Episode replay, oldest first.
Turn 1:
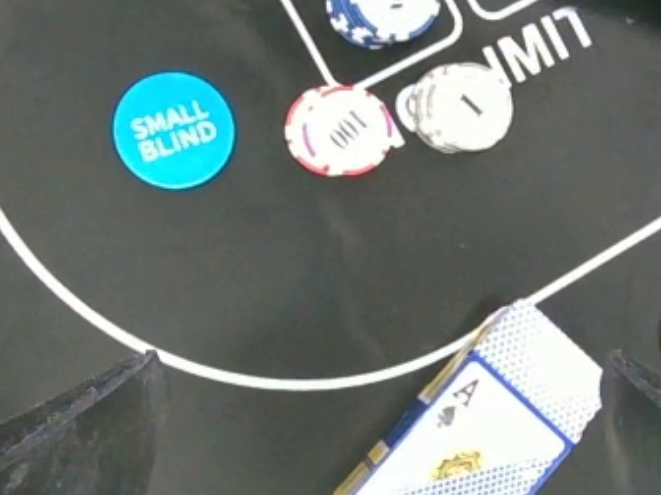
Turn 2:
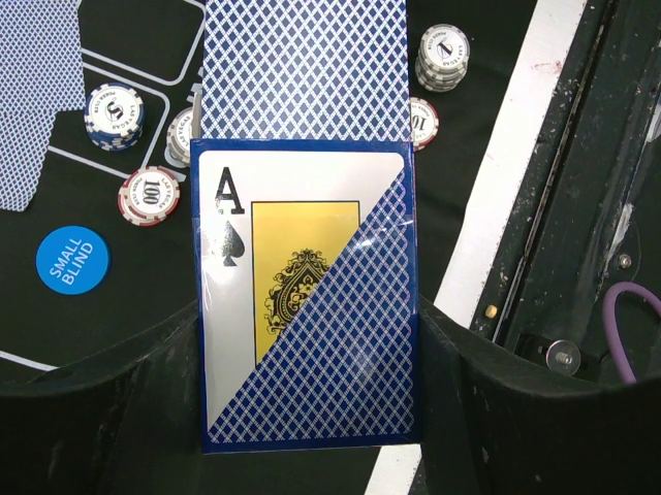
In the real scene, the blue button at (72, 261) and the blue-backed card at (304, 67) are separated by 25.9 cm, point to point.
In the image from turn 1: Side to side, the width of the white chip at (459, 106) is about 5.3 cm.
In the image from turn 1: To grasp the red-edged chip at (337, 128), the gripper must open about 5.0 cm.
